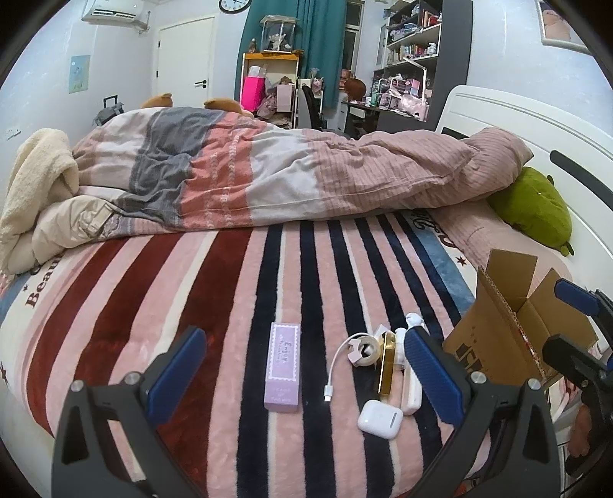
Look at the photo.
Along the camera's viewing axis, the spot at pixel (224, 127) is 22 in out.
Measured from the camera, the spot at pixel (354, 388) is 10 in away.
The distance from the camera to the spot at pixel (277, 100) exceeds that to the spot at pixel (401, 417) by 72 in.
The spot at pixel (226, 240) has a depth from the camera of 18 in.
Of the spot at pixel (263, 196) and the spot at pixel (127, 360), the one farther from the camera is the spot at pixel (263, 196).
